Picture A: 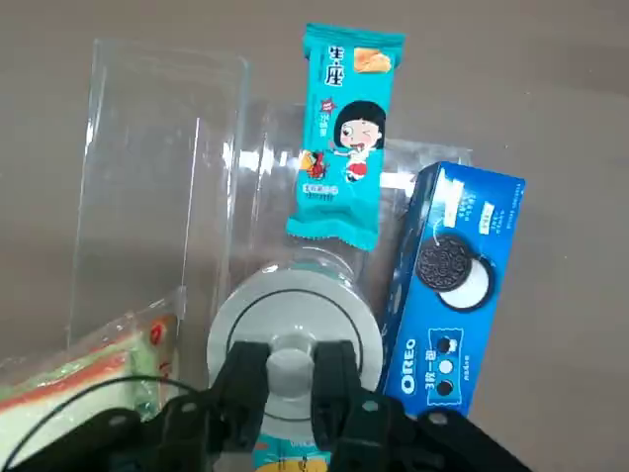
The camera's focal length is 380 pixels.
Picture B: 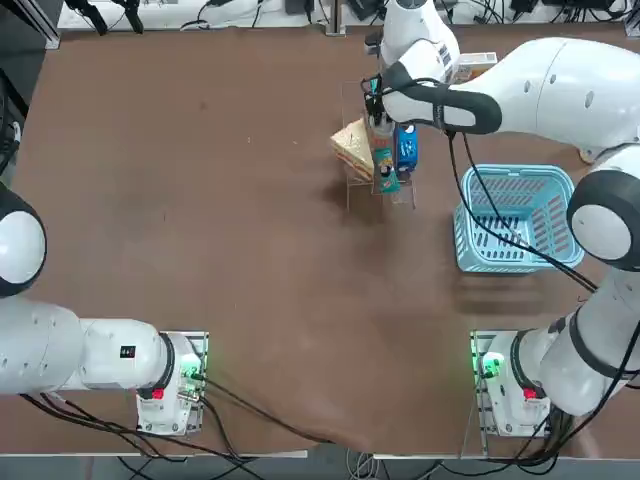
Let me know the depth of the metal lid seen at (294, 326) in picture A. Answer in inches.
6.3 in.

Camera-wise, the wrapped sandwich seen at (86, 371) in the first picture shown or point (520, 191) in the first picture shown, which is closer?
The wrapped sandwich seen at (86, 371) in the first picture shown.

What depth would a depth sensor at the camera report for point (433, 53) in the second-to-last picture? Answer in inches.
13.1 in.

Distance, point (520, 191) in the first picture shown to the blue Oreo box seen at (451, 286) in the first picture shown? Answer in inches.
3.1 in.

